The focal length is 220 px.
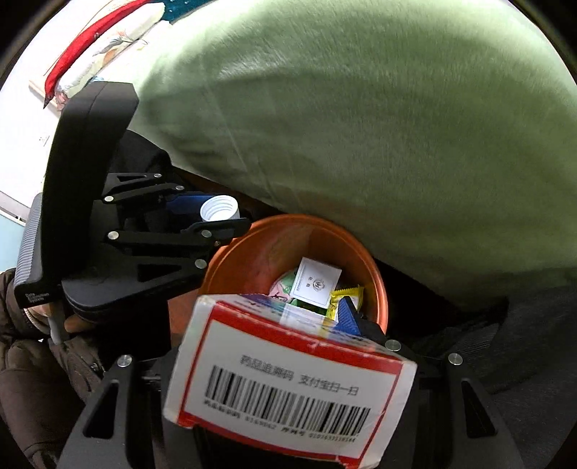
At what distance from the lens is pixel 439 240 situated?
0.12 metres

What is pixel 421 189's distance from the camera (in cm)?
10.0

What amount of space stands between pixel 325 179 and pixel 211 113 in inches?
3.90

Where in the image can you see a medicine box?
[289,382]

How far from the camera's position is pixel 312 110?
9.8 centimetres

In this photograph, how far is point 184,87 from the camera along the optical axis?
0.12 meters

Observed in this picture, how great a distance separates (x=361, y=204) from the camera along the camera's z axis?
5.63 inches

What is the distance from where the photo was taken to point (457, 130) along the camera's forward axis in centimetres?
6.0

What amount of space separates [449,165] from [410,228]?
60mm

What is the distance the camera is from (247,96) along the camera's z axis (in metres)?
0.11

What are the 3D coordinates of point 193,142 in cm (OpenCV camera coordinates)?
(-9.5, -10.5, 18.3)

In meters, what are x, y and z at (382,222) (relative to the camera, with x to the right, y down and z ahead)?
(0.065, -0.019, 0.146)

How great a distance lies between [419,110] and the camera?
6.5cm

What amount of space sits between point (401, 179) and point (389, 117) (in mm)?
37

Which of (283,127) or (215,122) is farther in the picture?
(215,122)

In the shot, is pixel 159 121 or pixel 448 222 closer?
pixel 448 222

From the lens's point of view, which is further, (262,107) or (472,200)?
(262,107)

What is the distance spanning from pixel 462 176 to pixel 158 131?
11.07 inches
